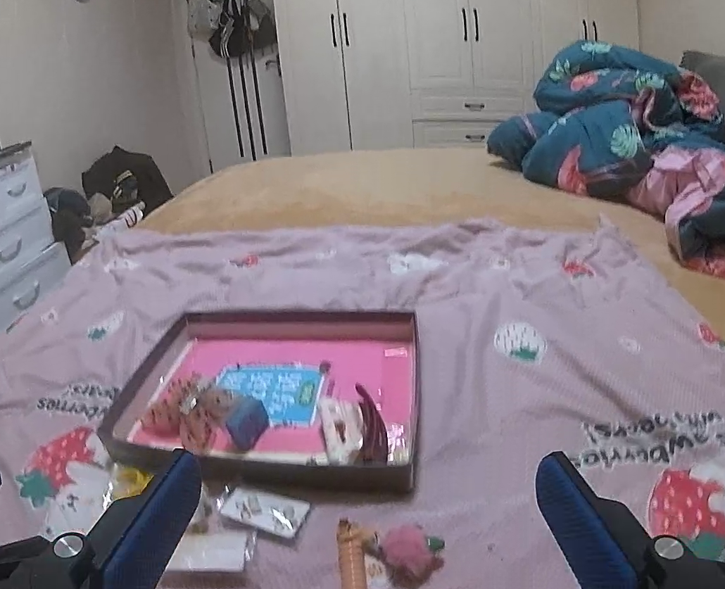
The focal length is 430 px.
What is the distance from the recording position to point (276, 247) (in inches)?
30.20

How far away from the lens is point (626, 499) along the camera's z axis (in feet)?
0.880

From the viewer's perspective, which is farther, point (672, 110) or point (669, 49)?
point (669, 49)

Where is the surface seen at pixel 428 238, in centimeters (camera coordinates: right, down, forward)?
(10.9, -9.4, 71.4)

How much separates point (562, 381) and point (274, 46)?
10.657 feet

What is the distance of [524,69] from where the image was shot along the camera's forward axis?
7.653 ft

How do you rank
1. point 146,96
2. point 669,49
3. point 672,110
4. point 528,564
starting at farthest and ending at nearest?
point 146,96
point 669,49
point 672,110
point 528,564

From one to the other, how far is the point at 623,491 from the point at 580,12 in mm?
2942

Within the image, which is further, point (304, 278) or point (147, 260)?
point (147, 260)

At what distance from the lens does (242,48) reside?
9.307ft

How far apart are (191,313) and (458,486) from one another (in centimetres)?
39.6

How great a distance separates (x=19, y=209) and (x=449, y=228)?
1.554 meters

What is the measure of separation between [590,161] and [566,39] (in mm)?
1862

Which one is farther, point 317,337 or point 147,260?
point 147,260

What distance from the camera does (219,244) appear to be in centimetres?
81.8

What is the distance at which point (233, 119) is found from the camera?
317.4cm

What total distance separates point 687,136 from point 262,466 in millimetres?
1196

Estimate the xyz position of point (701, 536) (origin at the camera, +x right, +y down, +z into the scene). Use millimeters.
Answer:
(263, 177, 215)

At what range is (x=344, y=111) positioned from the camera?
258.3 cm

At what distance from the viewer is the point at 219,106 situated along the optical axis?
3.116 metres

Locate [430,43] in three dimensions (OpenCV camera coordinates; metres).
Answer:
(0.407, -1.561, 2.330)

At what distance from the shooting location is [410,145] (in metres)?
2.658

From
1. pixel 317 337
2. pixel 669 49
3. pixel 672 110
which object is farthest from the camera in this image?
pixel 669 49
